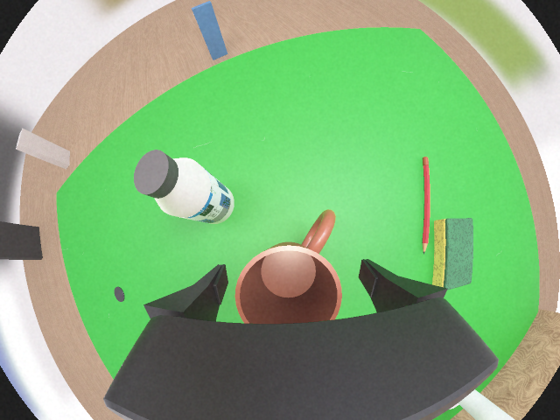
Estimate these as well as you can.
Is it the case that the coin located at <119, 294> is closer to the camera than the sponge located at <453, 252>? Nope.
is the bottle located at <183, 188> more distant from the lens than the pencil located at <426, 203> Nope.
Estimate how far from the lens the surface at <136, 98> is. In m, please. Maybe 1.376 m.
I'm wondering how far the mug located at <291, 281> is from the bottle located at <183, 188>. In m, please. ~0.148 m
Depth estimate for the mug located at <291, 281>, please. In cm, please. It's roughly 20.9 cm from the lens.
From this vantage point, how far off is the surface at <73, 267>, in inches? Maybe 8.9 in.
